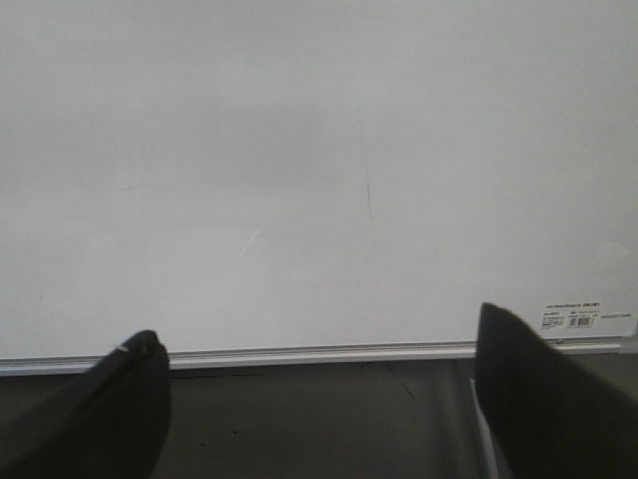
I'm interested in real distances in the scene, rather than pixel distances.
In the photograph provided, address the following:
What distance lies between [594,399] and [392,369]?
1078 mm

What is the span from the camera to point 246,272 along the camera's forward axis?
391 millimetres

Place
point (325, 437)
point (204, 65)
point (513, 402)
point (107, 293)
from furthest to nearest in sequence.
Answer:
point (325, 437) > point (107, 293) > point (204, 65) > point (513, 402)

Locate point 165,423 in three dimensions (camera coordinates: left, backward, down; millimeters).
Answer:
(34, -111, 44)

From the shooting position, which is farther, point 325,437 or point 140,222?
point 325,437

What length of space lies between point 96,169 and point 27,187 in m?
0.05

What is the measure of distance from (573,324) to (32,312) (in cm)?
45.2

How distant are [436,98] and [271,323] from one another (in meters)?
0.22

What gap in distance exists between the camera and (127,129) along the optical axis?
1.097 feet

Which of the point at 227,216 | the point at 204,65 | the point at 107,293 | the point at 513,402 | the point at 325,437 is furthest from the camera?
the point at 325,437

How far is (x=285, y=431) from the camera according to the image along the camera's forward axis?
1034 millimetres

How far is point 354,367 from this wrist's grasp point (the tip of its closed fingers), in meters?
1.03

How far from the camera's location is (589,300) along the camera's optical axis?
1.351 feet

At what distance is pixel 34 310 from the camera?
40.3cm

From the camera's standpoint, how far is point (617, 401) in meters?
0.08

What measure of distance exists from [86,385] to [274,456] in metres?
1.02

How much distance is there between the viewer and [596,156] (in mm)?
352

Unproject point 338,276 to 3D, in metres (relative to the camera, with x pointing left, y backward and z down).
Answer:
(-0.018, -0.395, 0.039)

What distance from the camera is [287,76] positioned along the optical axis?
0.32 metres

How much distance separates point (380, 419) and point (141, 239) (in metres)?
0.83

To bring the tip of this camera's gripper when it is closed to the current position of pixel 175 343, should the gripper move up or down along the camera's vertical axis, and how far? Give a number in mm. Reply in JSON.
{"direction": "down", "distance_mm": 67}

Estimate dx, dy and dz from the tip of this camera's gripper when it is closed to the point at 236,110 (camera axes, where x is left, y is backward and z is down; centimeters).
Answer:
(5.6, -21.4, -11.1)

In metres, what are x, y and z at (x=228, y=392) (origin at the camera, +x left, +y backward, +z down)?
(0.191, -1.080, 0.360)

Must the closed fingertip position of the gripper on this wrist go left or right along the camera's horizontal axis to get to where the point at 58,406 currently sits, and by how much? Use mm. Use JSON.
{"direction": "left", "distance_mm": 45}

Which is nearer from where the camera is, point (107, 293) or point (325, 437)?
point (107, 293)

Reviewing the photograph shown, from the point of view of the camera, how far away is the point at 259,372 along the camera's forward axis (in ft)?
3.62

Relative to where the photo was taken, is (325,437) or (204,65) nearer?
(204,65)
